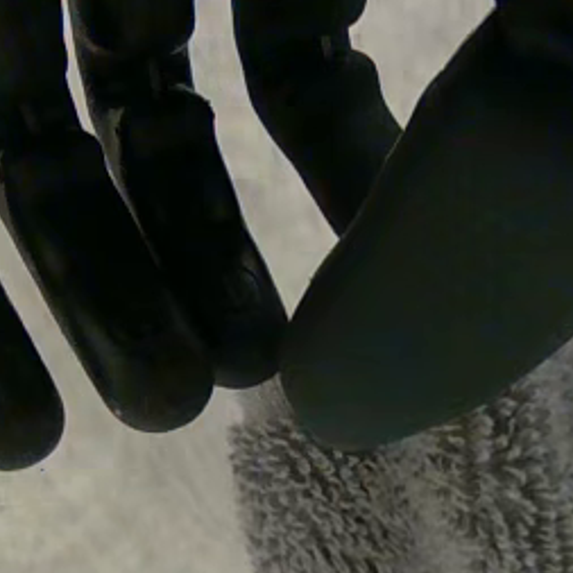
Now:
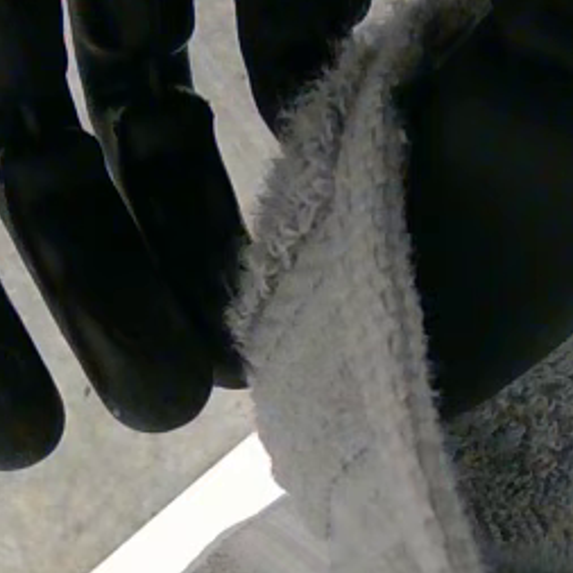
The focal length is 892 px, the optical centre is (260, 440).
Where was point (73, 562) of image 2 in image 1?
out of view
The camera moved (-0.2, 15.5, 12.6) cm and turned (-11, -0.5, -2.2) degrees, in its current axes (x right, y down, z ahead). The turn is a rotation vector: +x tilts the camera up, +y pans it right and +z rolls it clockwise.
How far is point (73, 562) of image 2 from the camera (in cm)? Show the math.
Match in image 1: out of view, so can't triangulate
Depth ≈ 63.2 cm
